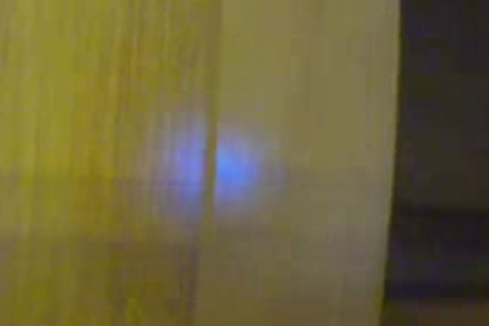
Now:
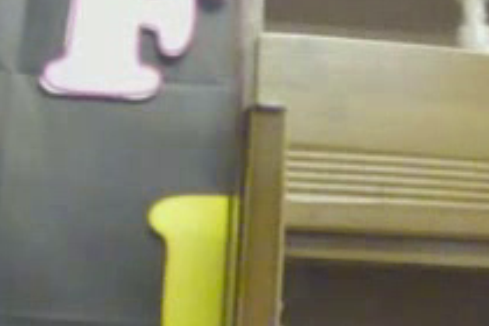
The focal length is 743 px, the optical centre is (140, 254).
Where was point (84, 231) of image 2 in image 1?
out of view
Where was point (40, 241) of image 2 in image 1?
out of view
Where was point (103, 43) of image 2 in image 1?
out of view
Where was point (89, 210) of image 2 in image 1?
out of view
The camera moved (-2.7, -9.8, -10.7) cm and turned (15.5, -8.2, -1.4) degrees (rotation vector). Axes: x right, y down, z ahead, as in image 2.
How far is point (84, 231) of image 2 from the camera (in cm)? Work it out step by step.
Match in image 1: out of view, so can't triangulate
Estimated depth ≈ 107.7 cm
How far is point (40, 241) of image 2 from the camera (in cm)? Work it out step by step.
Match in image 1: out of view, so can't triangulate
Estimated depth ≈ 107.7 cm
